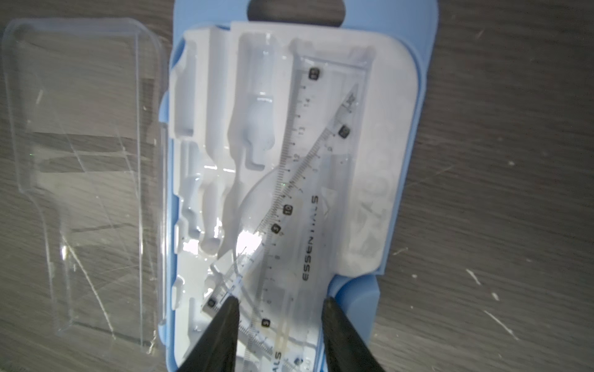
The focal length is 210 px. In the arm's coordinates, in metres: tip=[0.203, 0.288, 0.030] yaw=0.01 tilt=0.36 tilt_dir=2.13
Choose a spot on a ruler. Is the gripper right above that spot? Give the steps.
Ruler: pixel (315, 97)
Where the gripper would land: (288, 306)
Offset right in the image ≈ 0.011 m
Offset up in the image ≈ 0.084 m
Image right, in the arm's axes = (cos(yaw), sin(yaw)) = (cos(0.01), sin(0.01)) = (1.000, 0.010)
Image up, in the arm's axes = (-sin(yaw), cos(yaw)) = (-0.010, 1.000)
Move = offset right × image right + offset up × image up = 0.011 × (1.000, 0.010) + 0.084 × (-0.010, 1.000) = (0.010, 0.084) m
Goal = tip + move = (0.203, 0.288) + (0.010, 0.084) = (0.213, 0.372) m
Distance to move = √(0.010² + 0.084²) = 0.085 m
Lined up (within 0.02 m)? 0.085 ≥ 0.02, so no
